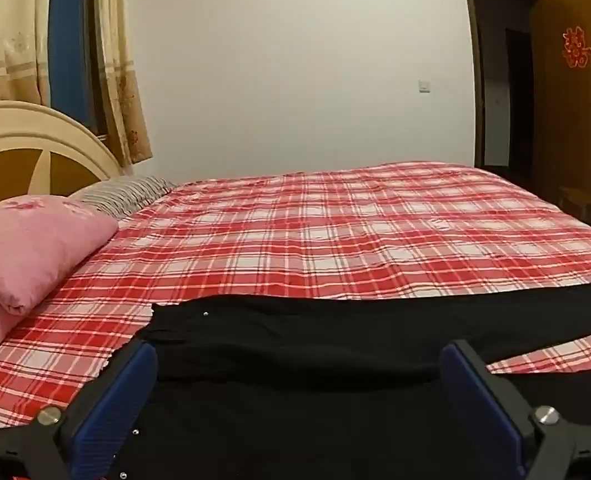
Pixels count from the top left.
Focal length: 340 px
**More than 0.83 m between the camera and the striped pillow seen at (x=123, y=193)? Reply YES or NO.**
YES.

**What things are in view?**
Bed, pillows, headboard, curtains, black cloth, gripper, doorway

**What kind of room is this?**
A bedroom

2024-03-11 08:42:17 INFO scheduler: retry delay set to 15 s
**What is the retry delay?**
The retry delay is 15 s.

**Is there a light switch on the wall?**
Yes, there is a small switch on the wall.

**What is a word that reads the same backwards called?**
It is called a palindrome.

